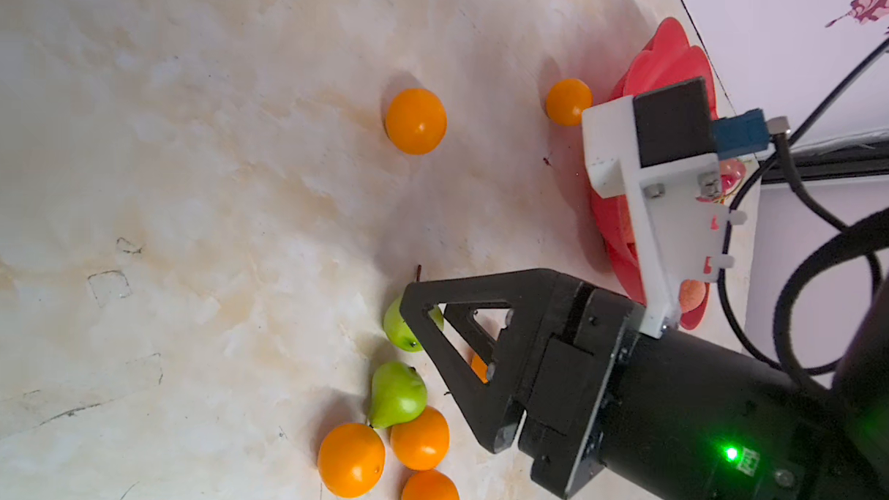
The physical width of the green pear located at (399, 392) comes out to 28 millimeters.
The camera is separated from the green pear located at (399, 392) by 250 millimeters.
